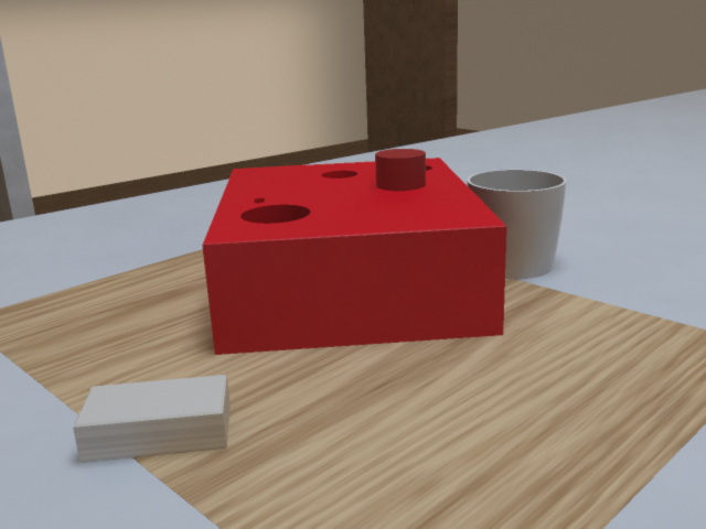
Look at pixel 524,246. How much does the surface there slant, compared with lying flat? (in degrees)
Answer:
84
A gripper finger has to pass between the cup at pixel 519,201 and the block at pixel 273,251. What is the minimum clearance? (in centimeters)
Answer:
0.4
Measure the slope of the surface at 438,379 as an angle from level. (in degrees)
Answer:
0
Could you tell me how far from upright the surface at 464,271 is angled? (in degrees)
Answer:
0
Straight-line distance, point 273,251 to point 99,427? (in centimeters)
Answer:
11.7
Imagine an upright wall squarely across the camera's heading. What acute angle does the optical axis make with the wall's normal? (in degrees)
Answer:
20
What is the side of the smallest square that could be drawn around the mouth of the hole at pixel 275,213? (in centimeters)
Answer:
3.8
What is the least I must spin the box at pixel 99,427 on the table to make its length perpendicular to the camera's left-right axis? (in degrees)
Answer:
84
